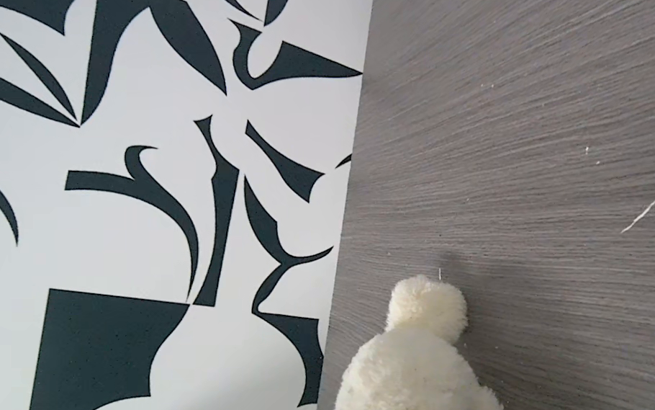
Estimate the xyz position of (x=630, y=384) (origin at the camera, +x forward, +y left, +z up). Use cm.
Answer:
(20.3, -14.8, -8.2)

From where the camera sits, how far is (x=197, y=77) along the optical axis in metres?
0.643

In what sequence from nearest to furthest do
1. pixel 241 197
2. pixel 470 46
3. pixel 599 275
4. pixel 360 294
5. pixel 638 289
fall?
pixel 638 289 < pixel 599 275 < pixel 470 46 < pixel 360 294 < pixel 241 197

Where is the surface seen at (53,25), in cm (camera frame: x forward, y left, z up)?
(60.2, 26.3, 16.2)

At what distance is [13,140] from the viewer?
1.913 ft

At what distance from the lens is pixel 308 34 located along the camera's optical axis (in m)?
0.690

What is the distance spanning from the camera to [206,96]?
646mm

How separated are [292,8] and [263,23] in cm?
4.4

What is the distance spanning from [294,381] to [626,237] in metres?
0.516

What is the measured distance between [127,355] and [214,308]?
10.0 cm

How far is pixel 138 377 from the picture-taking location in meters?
0.600

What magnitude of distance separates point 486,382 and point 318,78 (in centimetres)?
47.9

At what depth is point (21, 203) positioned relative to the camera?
58.1 centimetres

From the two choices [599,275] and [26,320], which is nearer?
[599,275]

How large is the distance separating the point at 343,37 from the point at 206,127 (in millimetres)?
216

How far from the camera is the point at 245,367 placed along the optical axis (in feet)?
2.091

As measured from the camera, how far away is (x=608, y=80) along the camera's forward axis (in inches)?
10.24

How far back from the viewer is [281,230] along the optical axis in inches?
26.09

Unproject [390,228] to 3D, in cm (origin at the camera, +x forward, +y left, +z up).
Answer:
(50.2, -6.7, -2.4)

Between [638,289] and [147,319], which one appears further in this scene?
[147,319]

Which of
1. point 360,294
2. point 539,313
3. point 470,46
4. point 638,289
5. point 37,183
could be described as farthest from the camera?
point 37,183

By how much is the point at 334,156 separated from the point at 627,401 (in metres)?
0.526

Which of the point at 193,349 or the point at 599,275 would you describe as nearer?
the point at 599,275
